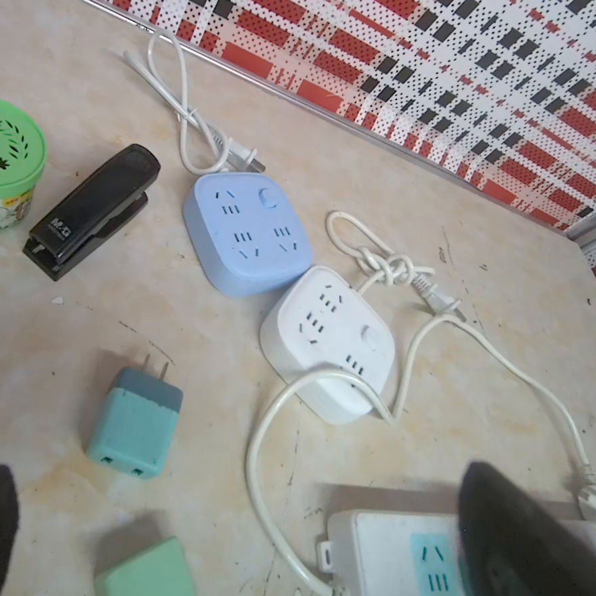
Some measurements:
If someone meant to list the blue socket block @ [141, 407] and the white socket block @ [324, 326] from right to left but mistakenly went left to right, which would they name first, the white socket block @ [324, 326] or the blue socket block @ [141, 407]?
the blue socket block
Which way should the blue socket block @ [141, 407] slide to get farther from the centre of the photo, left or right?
left
